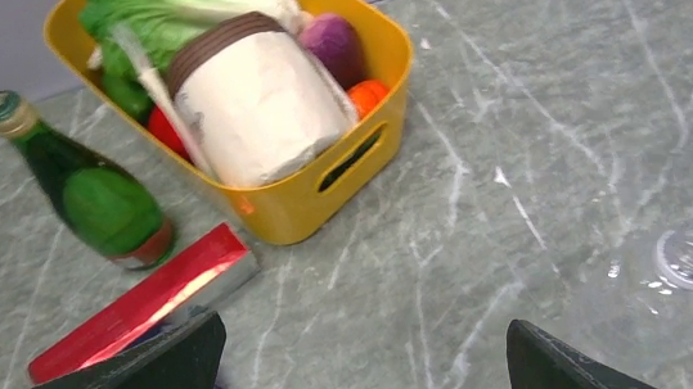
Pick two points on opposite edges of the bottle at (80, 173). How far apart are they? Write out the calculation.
True span ≈ 4.9 cm
Edges: (52, 202), (99, 154)
Span in pixels = √((99 - 52)² + (202 - 154)²) = 67 px
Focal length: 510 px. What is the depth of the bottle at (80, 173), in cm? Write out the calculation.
Distance from the camera = focal length × true span / span in pixels = 510 × 4.9 / 67 = 37.3 cm
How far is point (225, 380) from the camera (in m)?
0.415
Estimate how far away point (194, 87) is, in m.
0.352
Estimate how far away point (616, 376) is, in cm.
9.9
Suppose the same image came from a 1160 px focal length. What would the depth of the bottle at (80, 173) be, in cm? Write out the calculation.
Distance from the camera = focal length × true span / span in pixels = 1160 × 4.9 / 67 = 84.8 cm
